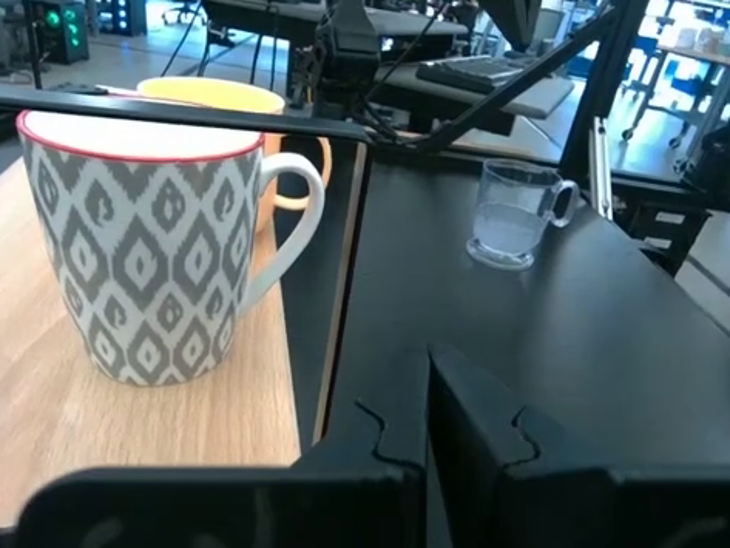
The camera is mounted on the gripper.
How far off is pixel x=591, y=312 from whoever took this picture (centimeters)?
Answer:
Maybe 41.9 cm.
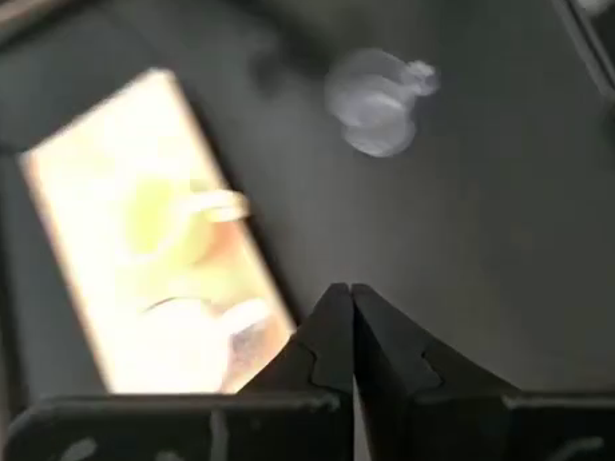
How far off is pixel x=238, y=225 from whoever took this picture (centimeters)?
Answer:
Maybe 42.7 cm.
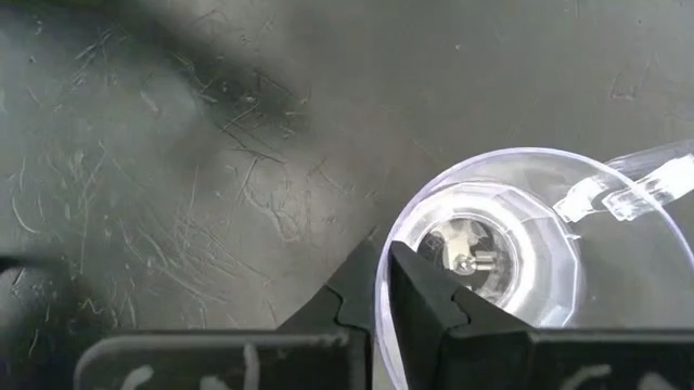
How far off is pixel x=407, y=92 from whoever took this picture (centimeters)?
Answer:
Maybe 15.1 cm.
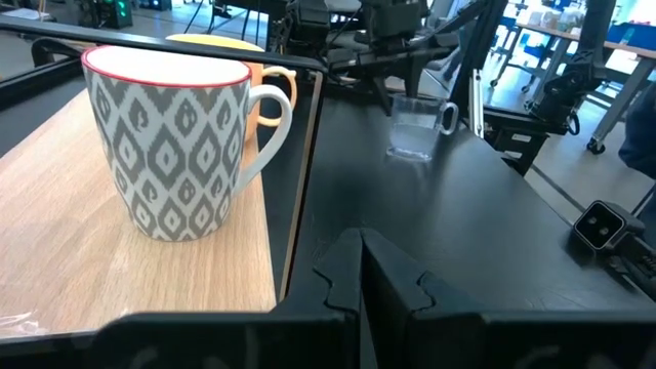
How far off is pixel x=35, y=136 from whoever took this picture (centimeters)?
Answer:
Maybe 28.7 cm.
